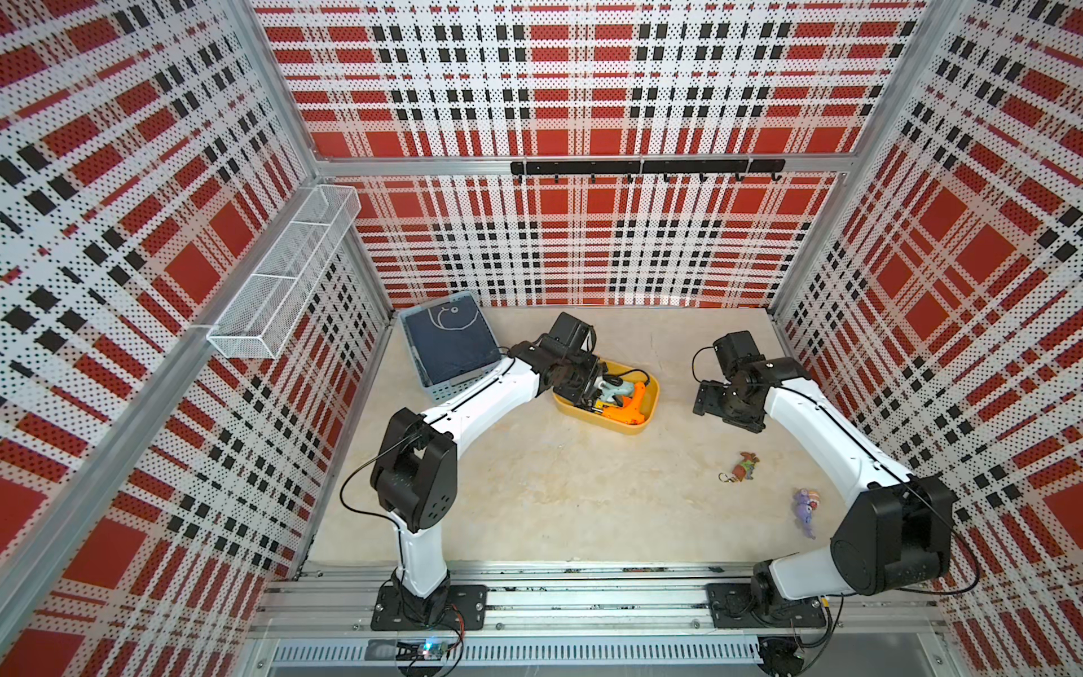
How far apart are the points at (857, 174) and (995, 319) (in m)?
0.437
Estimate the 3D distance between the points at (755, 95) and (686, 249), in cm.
39.1
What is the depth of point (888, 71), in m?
0.798
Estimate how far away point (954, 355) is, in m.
0.715
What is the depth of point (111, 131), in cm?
52.1
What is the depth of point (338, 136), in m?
0.879
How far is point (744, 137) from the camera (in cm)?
89.0
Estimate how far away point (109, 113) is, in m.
0.518
